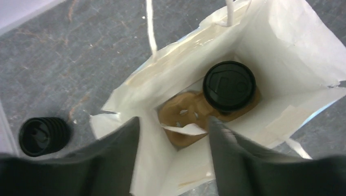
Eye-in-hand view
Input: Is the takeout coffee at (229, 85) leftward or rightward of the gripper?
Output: right
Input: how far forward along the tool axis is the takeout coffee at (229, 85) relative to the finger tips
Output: 4.8 in
